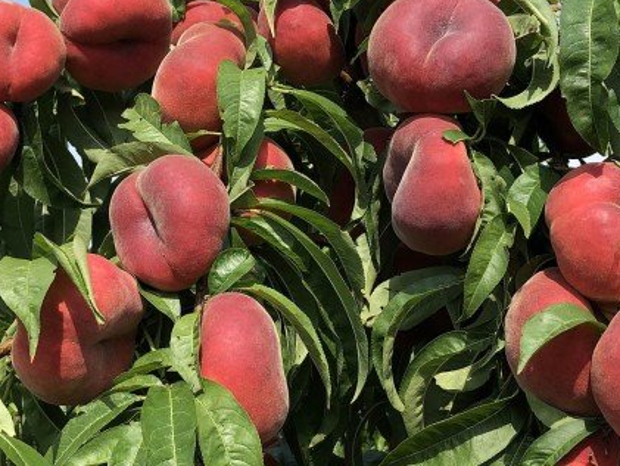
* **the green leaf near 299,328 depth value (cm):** 84.6
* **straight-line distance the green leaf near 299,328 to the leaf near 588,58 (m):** 0.201
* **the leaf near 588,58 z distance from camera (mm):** 836
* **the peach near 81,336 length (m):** 0.075
